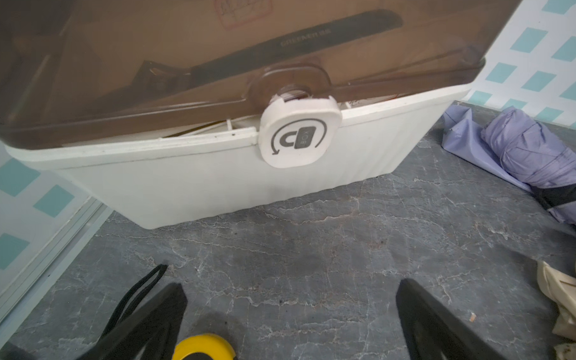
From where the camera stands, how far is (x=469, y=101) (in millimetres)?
408

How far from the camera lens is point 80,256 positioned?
0.685 feet

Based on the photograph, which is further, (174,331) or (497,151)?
(497,151)

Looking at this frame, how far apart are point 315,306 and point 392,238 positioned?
10.9 centimetres

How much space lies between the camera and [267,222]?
0.236 m

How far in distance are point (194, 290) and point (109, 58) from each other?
18.3cm

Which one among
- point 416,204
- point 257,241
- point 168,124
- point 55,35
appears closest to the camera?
point 55,35

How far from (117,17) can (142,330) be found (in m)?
0.103

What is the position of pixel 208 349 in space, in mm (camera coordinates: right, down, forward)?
(-59, 117, 159)

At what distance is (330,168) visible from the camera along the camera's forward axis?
0.671 ft

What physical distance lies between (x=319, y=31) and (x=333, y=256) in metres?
0.189

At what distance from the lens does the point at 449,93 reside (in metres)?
0.156

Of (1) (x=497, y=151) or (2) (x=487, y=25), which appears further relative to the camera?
(1) (x=497, y=151)

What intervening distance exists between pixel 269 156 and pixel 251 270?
12.8 centimetres

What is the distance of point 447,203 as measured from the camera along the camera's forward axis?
0.264 m

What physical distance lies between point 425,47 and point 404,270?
0.623 feet

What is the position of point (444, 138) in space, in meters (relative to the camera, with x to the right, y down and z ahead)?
(0.223, -0.055, 0.302)

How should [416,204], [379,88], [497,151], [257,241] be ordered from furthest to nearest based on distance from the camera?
[497,151], [416,204], [257,241], [379,88]

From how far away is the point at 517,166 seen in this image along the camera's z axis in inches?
10.79

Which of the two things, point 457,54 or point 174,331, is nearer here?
point 174,331

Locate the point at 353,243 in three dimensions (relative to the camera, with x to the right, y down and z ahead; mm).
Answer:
(71, 64, 231)

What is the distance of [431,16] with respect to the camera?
0.111m

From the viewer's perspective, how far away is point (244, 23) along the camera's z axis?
88mm
